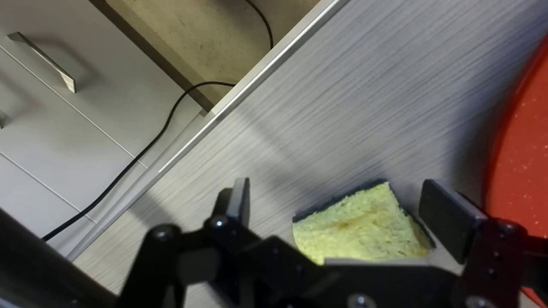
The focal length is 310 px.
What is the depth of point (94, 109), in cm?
80.8
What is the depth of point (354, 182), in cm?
17.6
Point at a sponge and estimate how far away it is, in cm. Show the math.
Location: (364, 226)
Edge pixels: (292, 231), (413, 218)
Apparent size = √((413 - 292)² + (231 - 218)²) = 122 px
Real size ≈ 6.7 cm
Depth = focal length · real size / apparent size = 310 · 6.7 / 122 = 17.0 cm
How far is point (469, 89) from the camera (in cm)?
14.0
